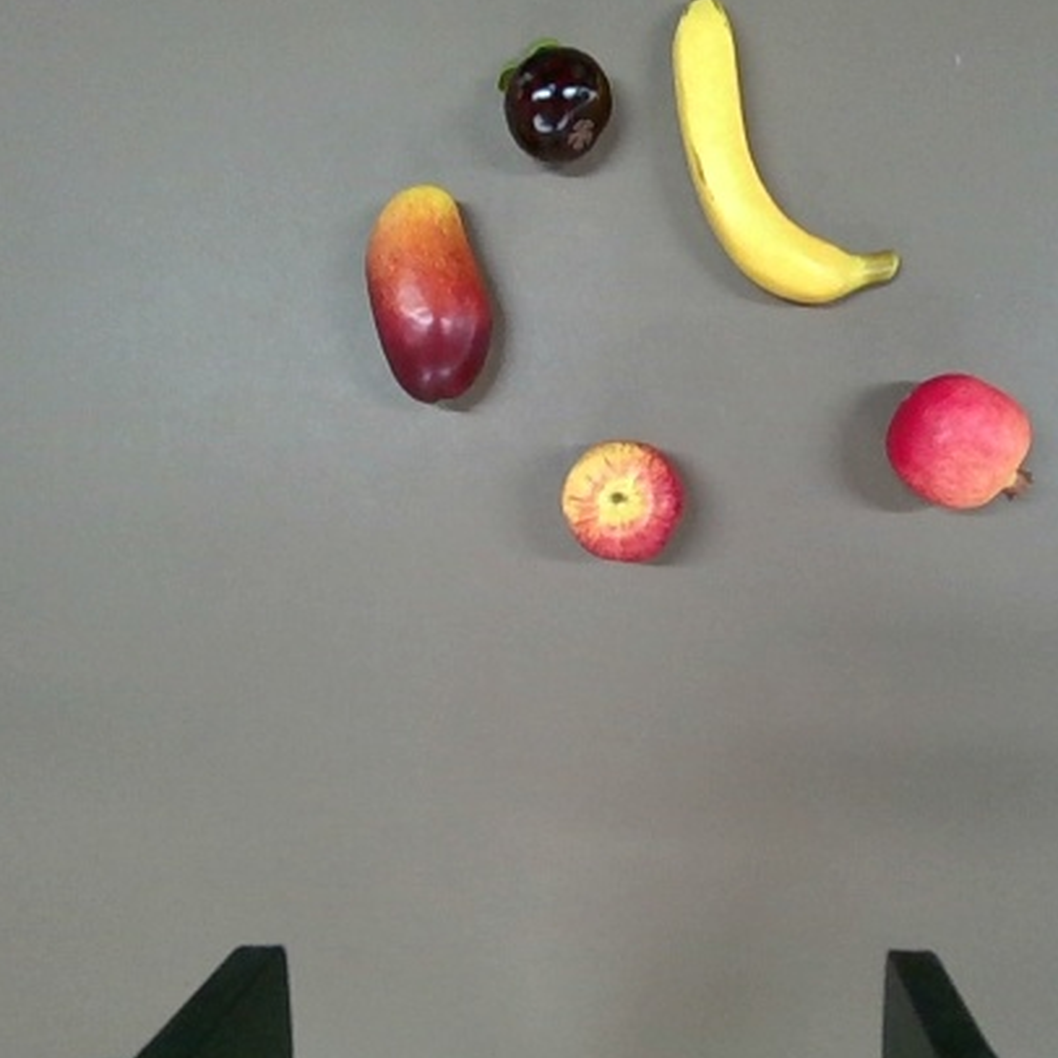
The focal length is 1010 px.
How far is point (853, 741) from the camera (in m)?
0.656
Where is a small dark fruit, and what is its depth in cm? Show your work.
Pixel: (556, 95)
Edges: (518, 60), (593, 144)
Apparent size = √((593 - 518)² + (144 - 60)²) = 113 px
Real size ≈ 5.9 cm
Distance = focal length × real size / apparent size = 1010 × 5.9 / 113 = 52.7 cm
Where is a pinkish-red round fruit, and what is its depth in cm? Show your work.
Pixel: (957, 441)
Edges: (887, 441), (1030, 441)
Apparent size = 1030 - 887 = 143 px
Real size ≈ 7.8 cm
Distance = focal length × real size / apparent size = 1010 × 7.8 / 143 = 55.1 cm
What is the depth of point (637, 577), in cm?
64.3
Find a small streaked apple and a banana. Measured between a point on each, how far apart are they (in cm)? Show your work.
Small streaked apple: pixel (621, 499), depth ≈ 57.0 cm
Banana: pixel (783, 259), depth ≈ 57.7 cm
Difference in the image plane ≈ 16.6 cm
Depth difference = 57.7 - 57.0 = 0.7 cm
Straight-line distance = √(difference in the image plane² + depth difference²) = √(16.6² + 0.7²) = 16.6 cm
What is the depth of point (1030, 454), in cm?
62.3
